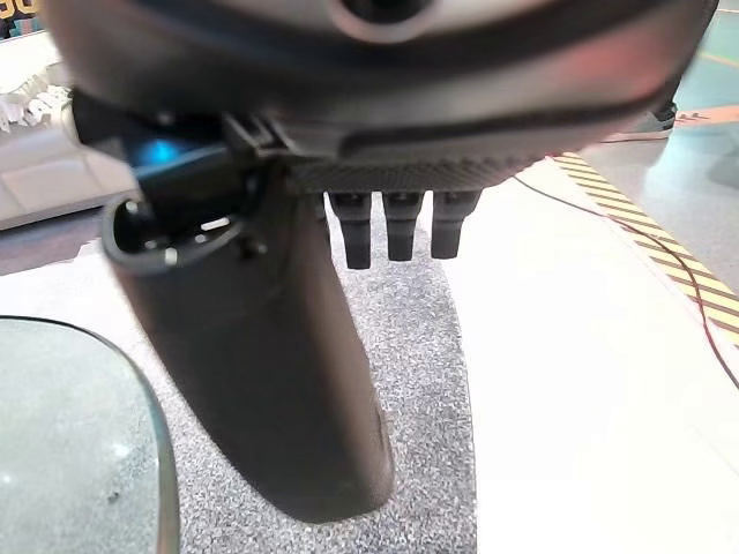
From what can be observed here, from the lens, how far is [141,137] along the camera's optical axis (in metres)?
0.046

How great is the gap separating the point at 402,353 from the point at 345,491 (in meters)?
0.466

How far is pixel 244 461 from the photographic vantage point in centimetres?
5.8

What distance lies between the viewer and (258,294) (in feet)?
0.147

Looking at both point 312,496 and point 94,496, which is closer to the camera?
point 312,496

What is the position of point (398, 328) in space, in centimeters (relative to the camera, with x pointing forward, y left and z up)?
(56.5, -5.1, -6.6)

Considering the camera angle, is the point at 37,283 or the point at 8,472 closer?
the point at 8,472

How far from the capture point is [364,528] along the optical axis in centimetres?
37.0

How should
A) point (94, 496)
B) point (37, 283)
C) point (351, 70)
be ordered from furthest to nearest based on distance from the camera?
point (37, 283) > point (94, 496) > point (351, 70)

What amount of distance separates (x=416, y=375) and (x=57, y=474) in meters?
0.395

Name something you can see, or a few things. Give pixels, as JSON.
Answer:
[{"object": "yellow-and-black striped tape", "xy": [672, 263]}, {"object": "glass table", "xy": [156, 456]}, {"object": "pale floor", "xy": [576, 380]}, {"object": "grey speckled carpet", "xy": [420, 404]}]

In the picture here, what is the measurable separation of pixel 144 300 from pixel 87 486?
181 millimetres

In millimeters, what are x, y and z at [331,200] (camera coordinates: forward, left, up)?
(102, 11, 26)

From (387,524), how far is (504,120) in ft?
1.389

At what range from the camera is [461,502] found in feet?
1.206

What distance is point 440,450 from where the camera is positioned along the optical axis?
0.410 m

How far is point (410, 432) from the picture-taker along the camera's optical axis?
1.425 feet

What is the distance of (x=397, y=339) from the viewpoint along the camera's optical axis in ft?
1.800
